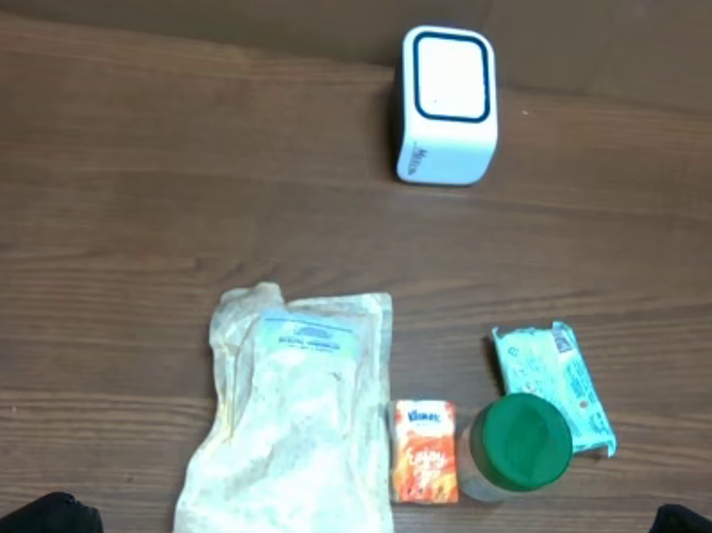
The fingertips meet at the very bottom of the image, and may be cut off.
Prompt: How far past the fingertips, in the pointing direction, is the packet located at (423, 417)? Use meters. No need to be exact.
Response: 0.29

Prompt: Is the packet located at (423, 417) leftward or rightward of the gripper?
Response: right

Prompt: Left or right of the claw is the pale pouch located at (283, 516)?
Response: left

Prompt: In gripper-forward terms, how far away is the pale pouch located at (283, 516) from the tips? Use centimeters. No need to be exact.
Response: 23

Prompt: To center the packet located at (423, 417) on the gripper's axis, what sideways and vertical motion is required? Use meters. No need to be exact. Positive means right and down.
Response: 0.04, 0.19

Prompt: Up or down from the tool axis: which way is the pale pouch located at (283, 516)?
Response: down

